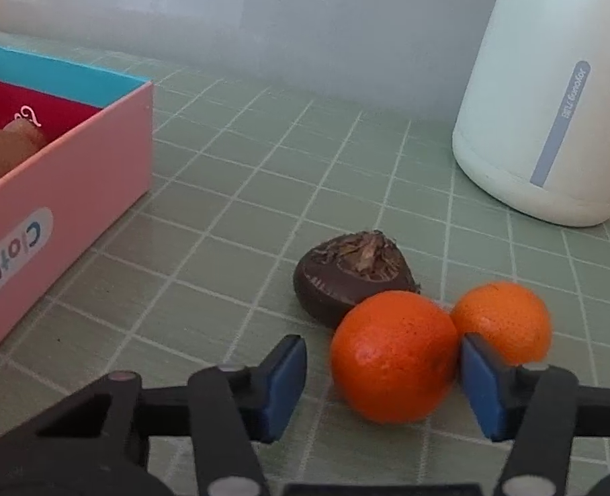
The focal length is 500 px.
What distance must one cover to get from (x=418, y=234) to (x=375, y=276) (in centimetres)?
8.0

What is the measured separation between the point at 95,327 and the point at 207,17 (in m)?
0.320

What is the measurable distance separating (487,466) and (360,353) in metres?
0.063

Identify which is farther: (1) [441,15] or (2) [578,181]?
(1) [441,15]

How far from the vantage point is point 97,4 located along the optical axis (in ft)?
1.373

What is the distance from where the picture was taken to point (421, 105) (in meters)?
0.384

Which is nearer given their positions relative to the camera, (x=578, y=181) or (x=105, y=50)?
(x=578, y=181)

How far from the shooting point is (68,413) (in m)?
0.079

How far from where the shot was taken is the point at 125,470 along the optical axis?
0.202 feet

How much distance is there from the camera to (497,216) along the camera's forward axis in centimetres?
27.3

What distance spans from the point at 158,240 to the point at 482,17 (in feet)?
0.937

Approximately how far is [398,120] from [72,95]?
9.16 inches

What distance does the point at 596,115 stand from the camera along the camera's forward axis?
0.750 feet

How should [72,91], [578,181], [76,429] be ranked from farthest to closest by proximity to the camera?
[578,181] > [72,91] > [76,429]

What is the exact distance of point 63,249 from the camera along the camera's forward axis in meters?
0.182

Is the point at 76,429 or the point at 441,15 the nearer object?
the point at 76,429

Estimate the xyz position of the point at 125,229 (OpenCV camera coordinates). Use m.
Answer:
(-0.082, -0.008, 0.218)

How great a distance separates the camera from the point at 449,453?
0.493 feet

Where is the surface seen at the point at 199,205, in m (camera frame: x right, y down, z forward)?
(-0.052, -0.020, 0.241)

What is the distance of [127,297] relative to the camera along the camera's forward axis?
0.613 ft

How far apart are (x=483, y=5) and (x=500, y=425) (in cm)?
33.8

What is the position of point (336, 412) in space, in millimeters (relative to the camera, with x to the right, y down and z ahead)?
(9, 54, 159)

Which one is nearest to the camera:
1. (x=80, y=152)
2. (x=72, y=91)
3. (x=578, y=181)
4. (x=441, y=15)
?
(x=80, y=152)
